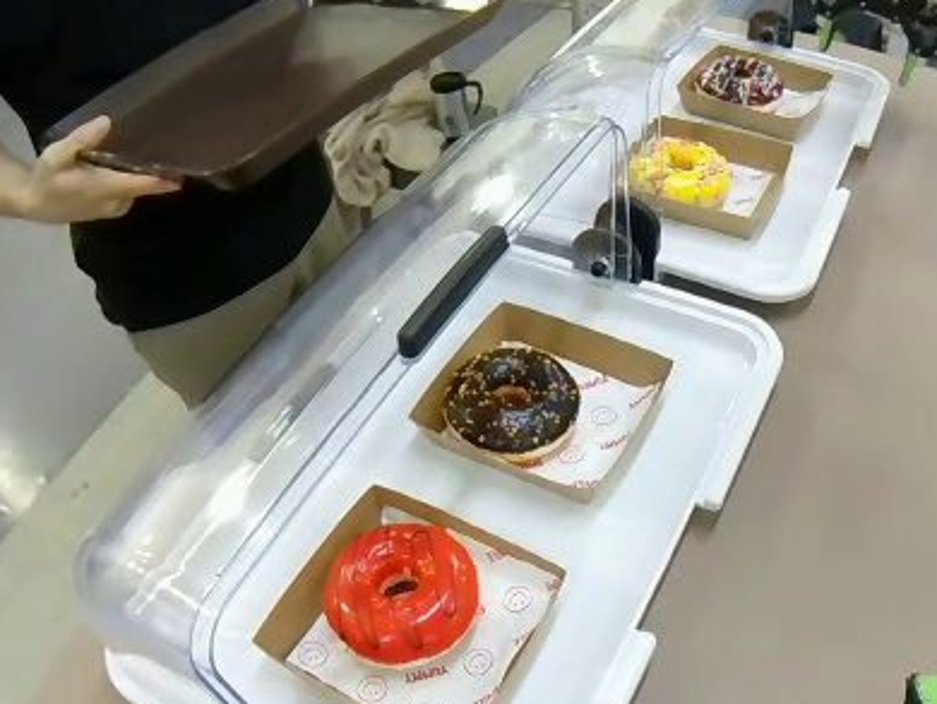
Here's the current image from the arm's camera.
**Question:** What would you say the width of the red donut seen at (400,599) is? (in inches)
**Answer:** Something like 3.5in.

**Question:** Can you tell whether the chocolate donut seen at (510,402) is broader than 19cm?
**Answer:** nope

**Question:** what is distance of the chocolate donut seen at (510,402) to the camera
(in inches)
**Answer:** Around 23.2in.

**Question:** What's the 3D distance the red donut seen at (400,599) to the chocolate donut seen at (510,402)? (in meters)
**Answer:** It's about 0.166m.

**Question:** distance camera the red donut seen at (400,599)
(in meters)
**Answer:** Depth: 0.488m.

